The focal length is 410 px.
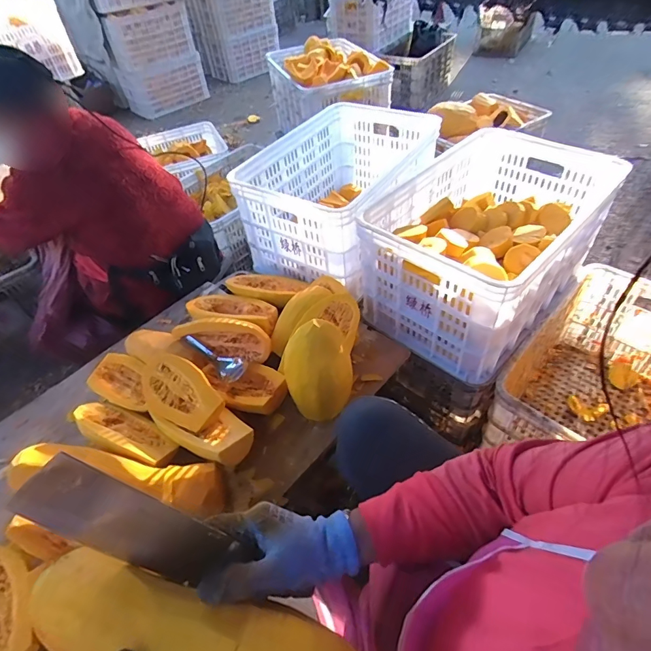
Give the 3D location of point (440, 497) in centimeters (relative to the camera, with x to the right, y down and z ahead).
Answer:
(11.3, 16.9, 40.6)

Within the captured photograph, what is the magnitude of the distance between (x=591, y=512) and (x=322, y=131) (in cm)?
122.8

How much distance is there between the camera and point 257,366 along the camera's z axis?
872mm

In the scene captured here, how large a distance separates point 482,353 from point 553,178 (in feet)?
1.758

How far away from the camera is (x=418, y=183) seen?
951 mm

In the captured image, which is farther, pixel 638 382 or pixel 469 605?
pixel 638 382

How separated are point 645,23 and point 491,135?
1.146ft

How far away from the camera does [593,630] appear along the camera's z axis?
225 millimetres

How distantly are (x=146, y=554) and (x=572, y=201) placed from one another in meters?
1.116

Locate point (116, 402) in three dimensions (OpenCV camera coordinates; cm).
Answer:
(-43.9, 16.3, 87.0)

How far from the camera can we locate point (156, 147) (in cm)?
188.3

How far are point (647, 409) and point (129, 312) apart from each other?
1403 millimetres

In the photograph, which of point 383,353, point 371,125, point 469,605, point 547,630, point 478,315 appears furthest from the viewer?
point 371,125

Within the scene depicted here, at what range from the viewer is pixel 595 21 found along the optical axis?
0.890 m

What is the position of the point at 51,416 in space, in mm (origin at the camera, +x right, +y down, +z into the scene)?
(-608, 201, 921)

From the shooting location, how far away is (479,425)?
1.049m

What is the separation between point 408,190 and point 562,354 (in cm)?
72.5

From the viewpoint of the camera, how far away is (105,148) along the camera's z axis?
1.005 meters

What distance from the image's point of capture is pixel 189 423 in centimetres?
77.4

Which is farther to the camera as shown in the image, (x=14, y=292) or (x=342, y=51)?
(x=342, y=51)

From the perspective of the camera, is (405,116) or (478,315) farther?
(405,116)

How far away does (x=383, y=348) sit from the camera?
0.963 meters

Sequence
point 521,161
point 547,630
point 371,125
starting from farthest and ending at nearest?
point 371,125
point 521,161
point 547,630
